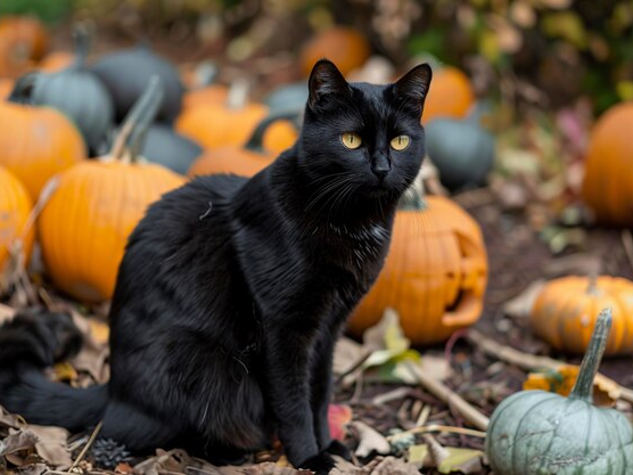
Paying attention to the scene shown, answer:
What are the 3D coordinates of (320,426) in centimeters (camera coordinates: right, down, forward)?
(1, 59, 269)

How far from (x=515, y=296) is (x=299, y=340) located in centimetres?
219

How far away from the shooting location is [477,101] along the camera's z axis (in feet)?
19.5

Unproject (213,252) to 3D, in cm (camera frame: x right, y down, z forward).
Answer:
(-30, 4, 250)

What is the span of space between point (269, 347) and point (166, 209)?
0.57m

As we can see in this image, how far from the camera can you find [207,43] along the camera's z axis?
7590 millimetres

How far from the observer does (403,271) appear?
142 inches

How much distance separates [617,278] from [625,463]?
176cm

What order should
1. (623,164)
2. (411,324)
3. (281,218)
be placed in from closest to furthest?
1. (281,218)
2. (411,324)
3. (623,164)

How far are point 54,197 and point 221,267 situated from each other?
1.47 m

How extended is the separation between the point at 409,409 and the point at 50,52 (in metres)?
5.26

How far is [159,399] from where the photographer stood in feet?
8.12

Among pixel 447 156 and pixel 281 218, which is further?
pixel 447 156

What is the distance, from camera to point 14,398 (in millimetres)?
2602

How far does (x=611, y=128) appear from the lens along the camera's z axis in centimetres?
491

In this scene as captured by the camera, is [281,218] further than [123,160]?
No

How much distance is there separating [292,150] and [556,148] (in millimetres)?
4086

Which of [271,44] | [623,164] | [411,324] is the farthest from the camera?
[271,44]

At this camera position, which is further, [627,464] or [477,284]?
[477,284]

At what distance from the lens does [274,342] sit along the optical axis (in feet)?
7.90

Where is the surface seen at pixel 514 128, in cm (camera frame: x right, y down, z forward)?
(144, -80, 623)

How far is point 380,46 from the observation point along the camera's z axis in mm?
6805

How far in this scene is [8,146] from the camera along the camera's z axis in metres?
3.89
